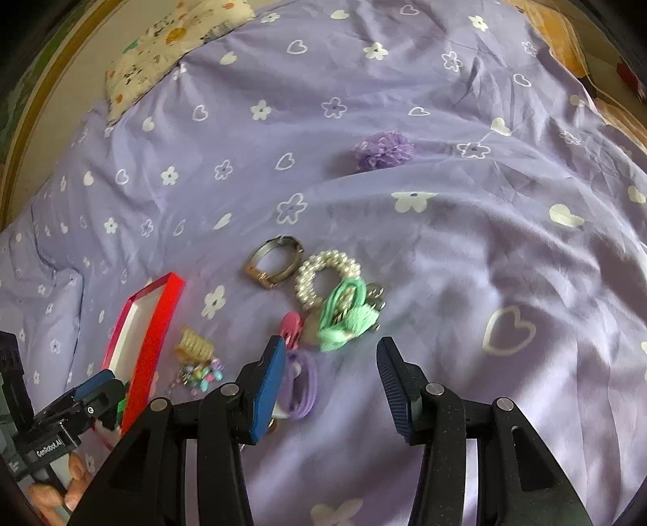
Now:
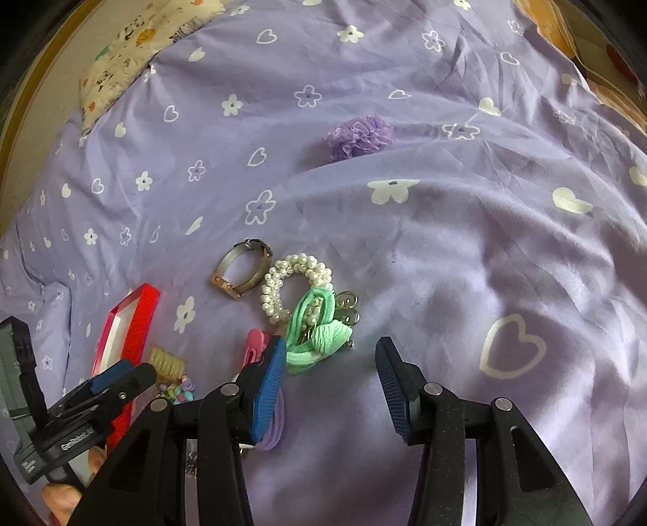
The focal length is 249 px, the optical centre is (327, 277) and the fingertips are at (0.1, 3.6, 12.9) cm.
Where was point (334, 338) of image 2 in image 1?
[363, 320]
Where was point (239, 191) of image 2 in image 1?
[268, 192]
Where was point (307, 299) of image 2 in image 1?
[341, 287]
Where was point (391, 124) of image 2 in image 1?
[412, 141]
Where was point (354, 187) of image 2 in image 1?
[379, 196]
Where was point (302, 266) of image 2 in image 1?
[334, 261]
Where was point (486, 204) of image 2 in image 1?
[491, 216]
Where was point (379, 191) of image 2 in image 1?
[401, 201]
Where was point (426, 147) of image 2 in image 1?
[442, 164]
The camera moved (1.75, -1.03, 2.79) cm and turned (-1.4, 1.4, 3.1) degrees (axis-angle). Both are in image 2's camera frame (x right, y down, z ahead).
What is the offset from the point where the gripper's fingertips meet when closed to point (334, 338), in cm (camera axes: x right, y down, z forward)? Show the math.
Match in image 1: (363, 320)
Lens distortion: small
Without the rotation = (363, 320) rotated by (1.4, -1.4, -3.1) degrees = (359, 312)
Parallax in y = 312 - 338 = -26 px
Pixels from centre = 312 - 277 = 35 px
Depth = (focal length · move down - pixels from centre · move ahead) / parallax = (249 · (-1.03) - 35 · 2.79) / (-26) = (-256.47 - 97.65) / (-26) = -354.12 / (-26) = 13.6 cm
Right of the camera = (x - centre x) · depth / focal length = (334 - 327) · 13.6 / 249 = 0.4 cm
Down from the camera = (y - centre y) · depth / focal length = (338 - 277) · 13.6 / 249 = 3.3 cm
From the fingertips = (right, down, depth) - fingertips = (0.4, 3.3, 13.6) - (0.1, 3.6, 12.9) = (0.3, -0.3, 0.7) cm
Would closing now pinch that exact spot? maybe
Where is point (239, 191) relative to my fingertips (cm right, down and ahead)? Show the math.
Match in image 1: (268, 192)
Lens distortion: too large to triangulate
Depth by eye ≈ 30.5 cm
Right of the camera ≈ -11.9 cm
Down from the camera ≈ -11.5 cm
From the fingertips = (right, down, depth) - fingertips = (-11.9, -11.5, 30.5) - (0.1, 3.6, 12.9) = (-12.0, -15.1, 17.6) cm
Would closing now pinch that exact spot? no
